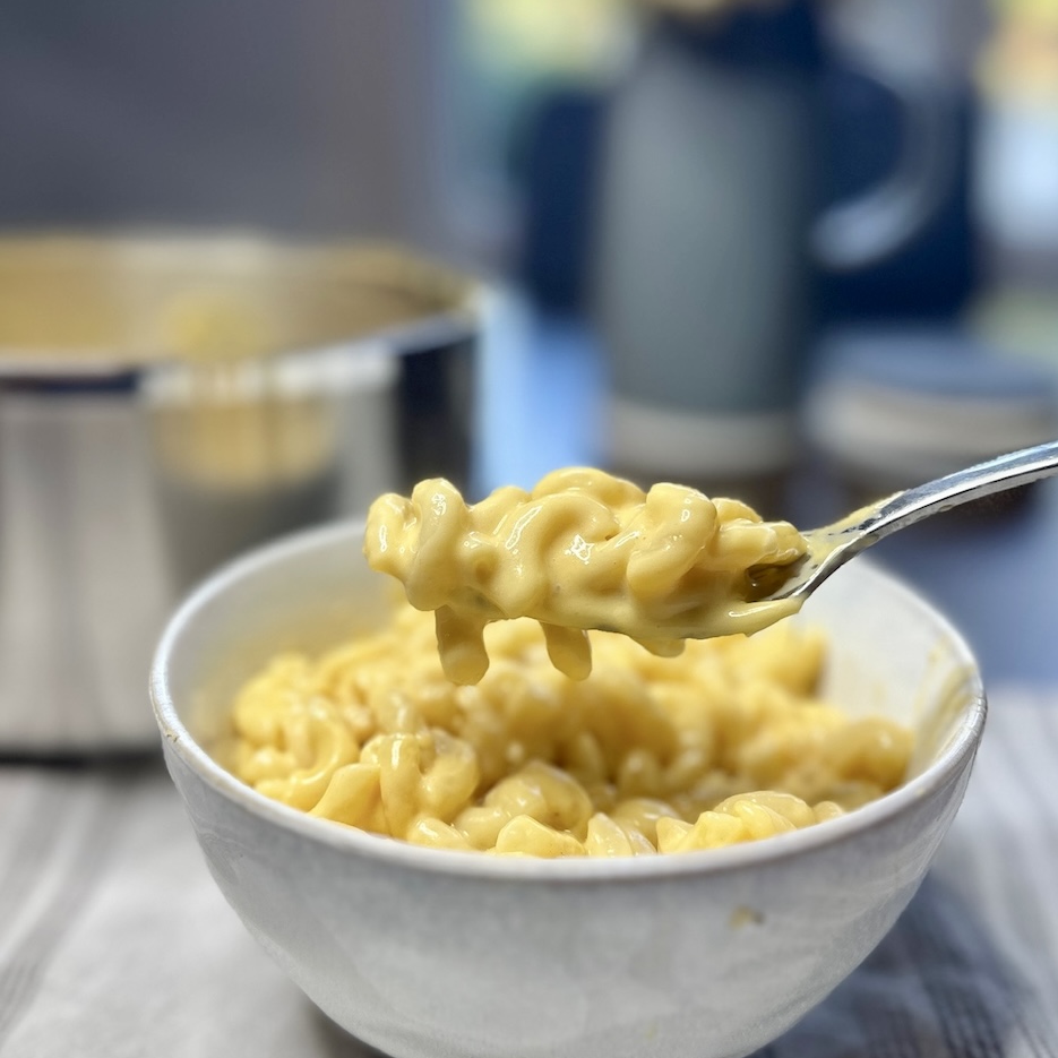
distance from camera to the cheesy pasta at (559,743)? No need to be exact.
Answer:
46 cm
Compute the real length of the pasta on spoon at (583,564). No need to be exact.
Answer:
8 cm
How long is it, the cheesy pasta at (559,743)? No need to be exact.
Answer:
13 cm
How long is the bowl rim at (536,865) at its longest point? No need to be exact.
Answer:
13 cm
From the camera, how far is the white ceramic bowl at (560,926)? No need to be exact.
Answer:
37 cm
